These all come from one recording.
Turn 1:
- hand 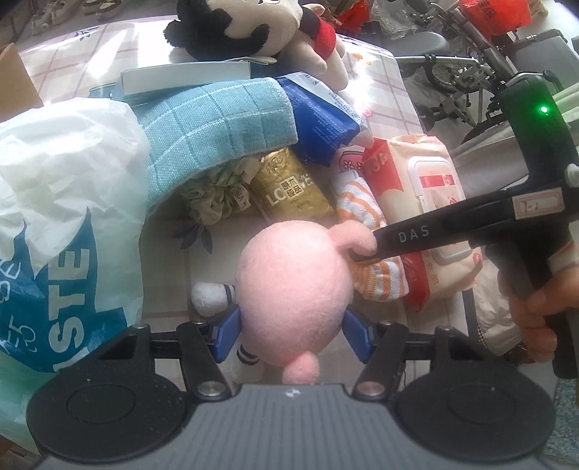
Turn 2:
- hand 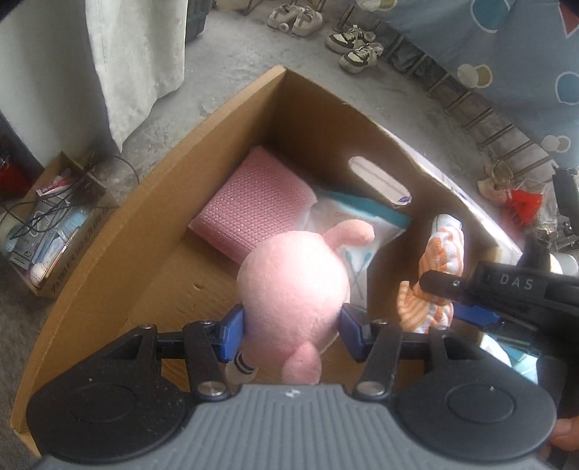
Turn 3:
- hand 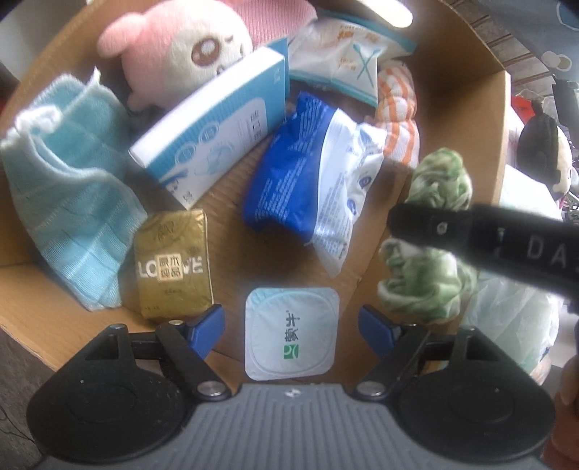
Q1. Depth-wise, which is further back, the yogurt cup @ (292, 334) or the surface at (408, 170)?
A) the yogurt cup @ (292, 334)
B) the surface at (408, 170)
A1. B

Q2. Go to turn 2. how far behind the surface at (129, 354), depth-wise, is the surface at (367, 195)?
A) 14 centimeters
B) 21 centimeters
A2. B

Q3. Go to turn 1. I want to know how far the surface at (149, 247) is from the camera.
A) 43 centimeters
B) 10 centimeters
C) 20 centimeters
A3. C

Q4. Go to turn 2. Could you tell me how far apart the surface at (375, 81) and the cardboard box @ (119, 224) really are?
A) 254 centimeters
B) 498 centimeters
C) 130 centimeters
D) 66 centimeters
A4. C

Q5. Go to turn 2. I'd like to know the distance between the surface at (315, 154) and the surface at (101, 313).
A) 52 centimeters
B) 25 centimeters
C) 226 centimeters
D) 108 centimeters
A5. B

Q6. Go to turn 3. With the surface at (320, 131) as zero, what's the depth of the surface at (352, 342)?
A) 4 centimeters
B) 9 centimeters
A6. A

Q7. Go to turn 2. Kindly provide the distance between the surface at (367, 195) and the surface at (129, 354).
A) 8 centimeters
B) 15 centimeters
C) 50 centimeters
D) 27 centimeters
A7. D

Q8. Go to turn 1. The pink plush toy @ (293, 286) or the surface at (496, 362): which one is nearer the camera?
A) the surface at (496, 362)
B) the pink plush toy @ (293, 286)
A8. A

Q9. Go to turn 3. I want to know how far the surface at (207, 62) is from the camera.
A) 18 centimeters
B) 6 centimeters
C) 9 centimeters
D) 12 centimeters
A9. D

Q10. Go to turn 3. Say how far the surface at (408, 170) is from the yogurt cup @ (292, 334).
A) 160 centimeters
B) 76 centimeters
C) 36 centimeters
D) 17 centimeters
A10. D

